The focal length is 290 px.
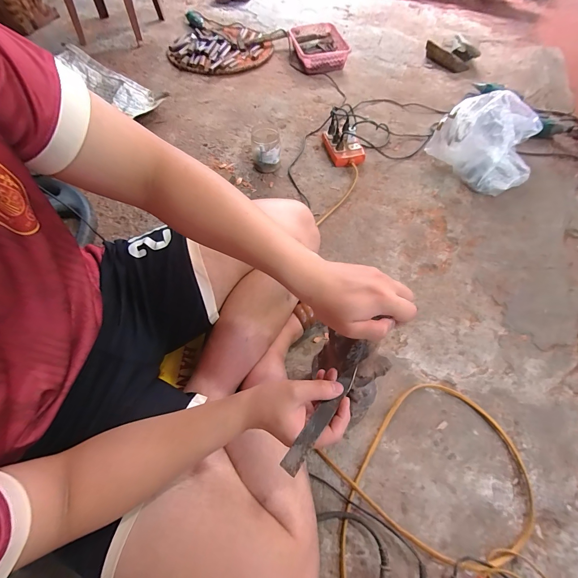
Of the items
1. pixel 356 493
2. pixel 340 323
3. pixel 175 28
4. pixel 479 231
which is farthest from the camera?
pixel 175 28

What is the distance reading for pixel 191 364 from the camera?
61.8 cm

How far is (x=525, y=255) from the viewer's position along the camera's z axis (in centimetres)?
76.2

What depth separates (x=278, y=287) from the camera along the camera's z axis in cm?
53.7

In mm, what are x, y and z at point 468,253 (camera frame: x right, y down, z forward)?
(482, -95, 790)

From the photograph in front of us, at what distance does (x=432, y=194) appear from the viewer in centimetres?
90.7

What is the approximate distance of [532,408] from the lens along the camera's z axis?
1.901 feet

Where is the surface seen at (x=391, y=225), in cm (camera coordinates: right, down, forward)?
(29.7, -18.5, 85.0)

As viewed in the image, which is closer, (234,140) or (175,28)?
(234,140)

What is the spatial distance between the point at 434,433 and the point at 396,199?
0.654 meters

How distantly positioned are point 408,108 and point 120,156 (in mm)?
1212

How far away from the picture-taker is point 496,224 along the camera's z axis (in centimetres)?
82.7

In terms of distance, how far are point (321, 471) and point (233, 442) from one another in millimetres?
206

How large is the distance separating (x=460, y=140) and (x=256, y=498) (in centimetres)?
103.0

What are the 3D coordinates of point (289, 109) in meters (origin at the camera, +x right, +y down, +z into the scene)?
(0.003, -0.698, 1.143)

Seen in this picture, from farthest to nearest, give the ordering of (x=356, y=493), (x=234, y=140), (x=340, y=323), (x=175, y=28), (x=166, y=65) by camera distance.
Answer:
1. (x=175, y=28)
2. (x=166, y=65)
3. (x=234, y=140)
4. (x=356, y=493)
5. (x=340, y=323)

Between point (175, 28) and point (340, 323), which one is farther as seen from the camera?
point (175, 28)

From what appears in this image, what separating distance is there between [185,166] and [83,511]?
1.216ft

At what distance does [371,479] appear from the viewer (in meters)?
0.536

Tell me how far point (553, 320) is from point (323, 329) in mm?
517

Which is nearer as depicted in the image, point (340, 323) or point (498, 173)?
point (340, 323)

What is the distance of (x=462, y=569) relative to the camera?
0.452 meters

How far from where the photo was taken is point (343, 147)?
0.969 metres
